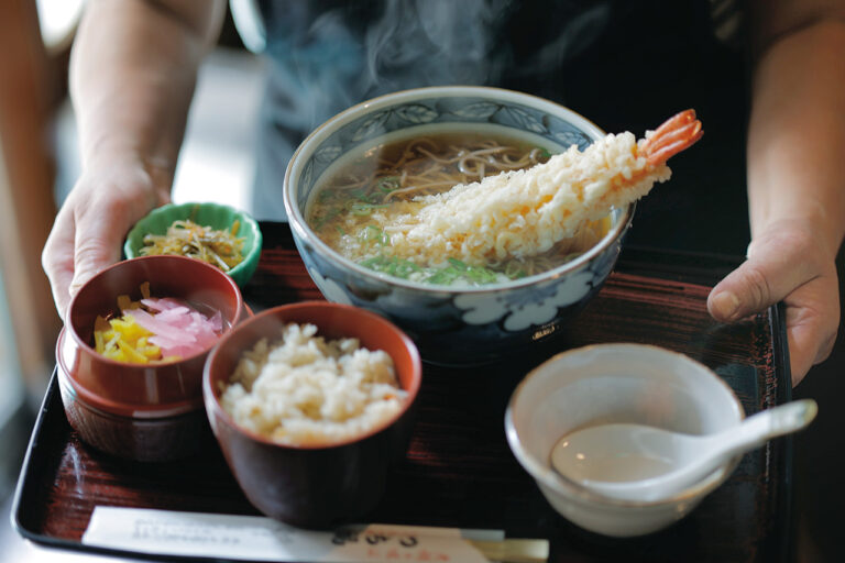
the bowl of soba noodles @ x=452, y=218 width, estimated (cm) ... 19.2
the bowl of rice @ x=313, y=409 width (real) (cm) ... 10.7
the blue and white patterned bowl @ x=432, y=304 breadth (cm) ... 16.5
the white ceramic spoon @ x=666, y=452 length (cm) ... 12.9
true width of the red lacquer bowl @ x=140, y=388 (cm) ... 10.5
